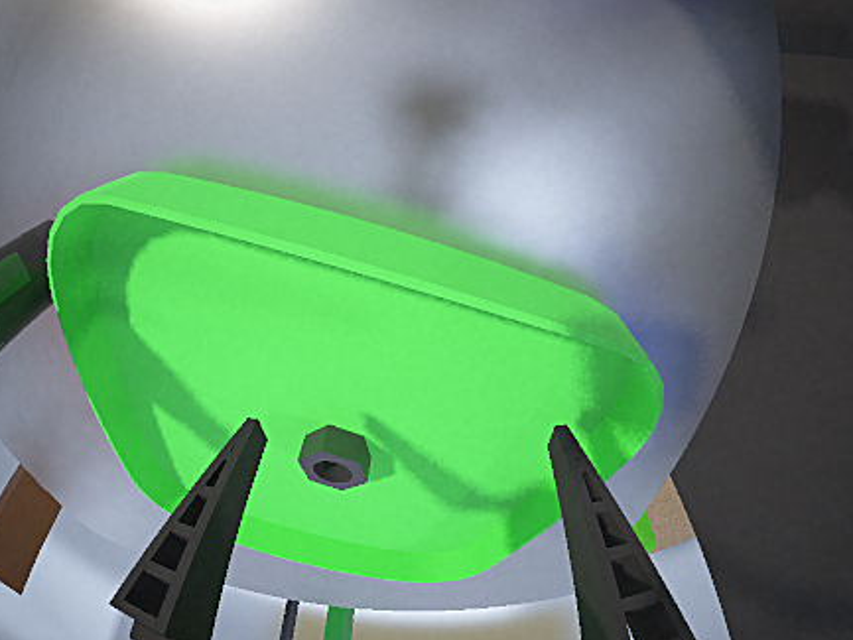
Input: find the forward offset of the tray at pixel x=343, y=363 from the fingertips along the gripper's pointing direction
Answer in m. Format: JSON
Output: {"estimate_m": 0.04}
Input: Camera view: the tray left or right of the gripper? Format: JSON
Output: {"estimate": "left"}
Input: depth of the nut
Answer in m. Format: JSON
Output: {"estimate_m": 0.15}
